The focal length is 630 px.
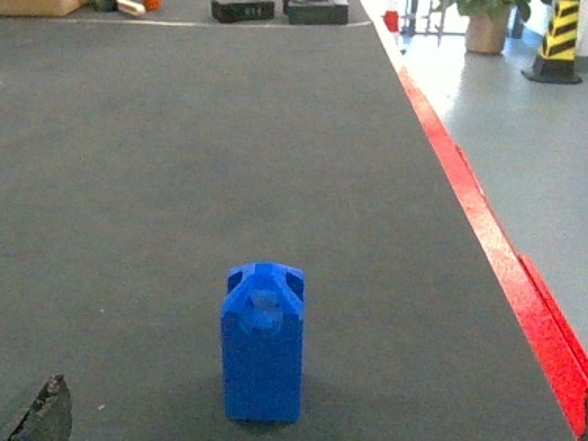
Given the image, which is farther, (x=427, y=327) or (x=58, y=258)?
(x=58, y=258)

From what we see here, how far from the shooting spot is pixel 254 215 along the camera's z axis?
24.55 inches

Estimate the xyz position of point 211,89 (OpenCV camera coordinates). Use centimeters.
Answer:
(-13.1, -20.5, 99.4)

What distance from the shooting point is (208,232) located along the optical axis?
58.5 cm

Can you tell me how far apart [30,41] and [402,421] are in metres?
1.154

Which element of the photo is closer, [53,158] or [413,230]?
[413,230]

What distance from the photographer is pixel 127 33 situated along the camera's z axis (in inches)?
51.87

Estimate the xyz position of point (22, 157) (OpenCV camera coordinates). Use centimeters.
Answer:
(-32.7, -7.6, 74.2)

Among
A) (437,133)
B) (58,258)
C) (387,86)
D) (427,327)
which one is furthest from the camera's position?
(387,86)

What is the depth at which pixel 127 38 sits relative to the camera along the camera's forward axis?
4.228ft

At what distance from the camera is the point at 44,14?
57.44 inches

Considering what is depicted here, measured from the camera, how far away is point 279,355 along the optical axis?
34.4cm

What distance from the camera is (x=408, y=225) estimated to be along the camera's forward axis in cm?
61.4

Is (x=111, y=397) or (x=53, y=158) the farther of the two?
(x=53, y=158)

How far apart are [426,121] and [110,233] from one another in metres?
0.495

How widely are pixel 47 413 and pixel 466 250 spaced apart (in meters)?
0.521

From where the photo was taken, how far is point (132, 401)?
1.251ft

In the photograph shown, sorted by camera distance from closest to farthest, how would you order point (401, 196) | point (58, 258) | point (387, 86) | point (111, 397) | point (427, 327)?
point (111, 397), point (427, 327), point (58, 258), point (401, 196), point (387, 86)

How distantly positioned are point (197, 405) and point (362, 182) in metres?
0.387

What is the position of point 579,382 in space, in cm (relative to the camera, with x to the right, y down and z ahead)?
(18.9, 10.8, 41.5)

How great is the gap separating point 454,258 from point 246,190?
0.772ft

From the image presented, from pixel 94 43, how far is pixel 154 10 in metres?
0.362

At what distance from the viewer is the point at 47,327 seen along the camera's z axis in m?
0.448
